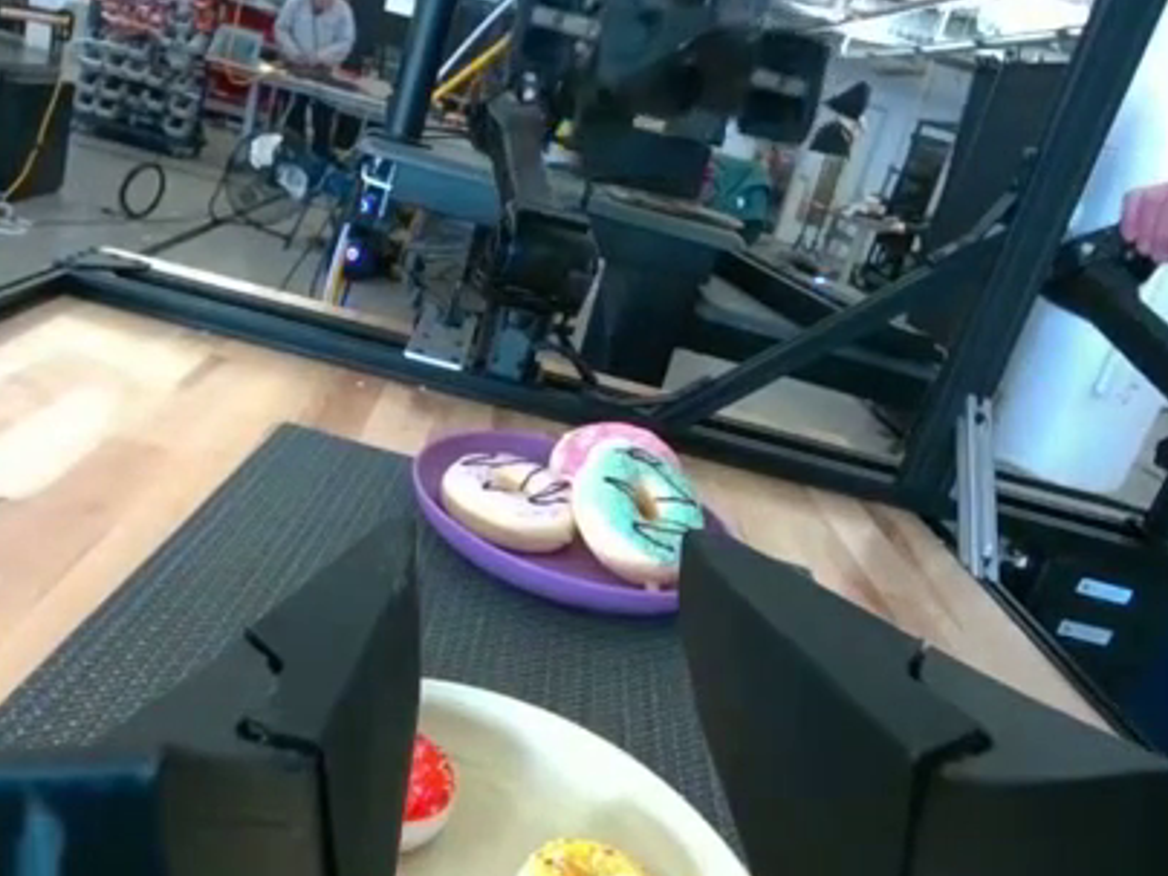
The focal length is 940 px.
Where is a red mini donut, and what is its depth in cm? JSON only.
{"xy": [429, 799], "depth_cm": 29.0}
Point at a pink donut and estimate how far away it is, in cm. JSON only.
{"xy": [565, 461], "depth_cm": 53.7}
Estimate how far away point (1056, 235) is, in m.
0.712
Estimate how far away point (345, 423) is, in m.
0.629
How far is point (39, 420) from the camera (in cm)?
52.9
